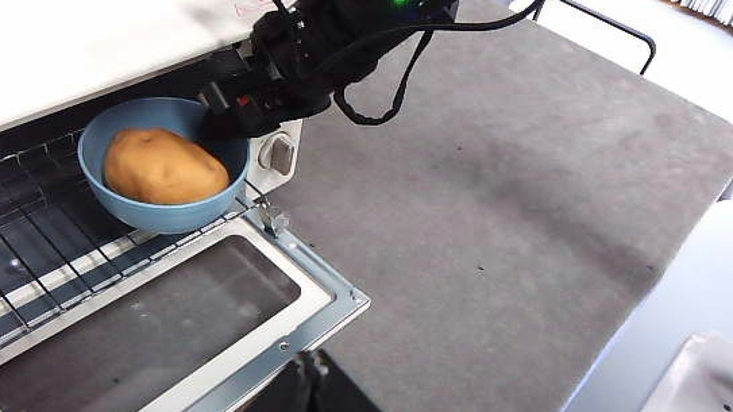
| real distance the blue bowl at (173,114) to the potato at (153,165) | 55 mm. |
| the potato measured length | 85 mm. |
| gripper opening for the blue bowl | 119 mm. |
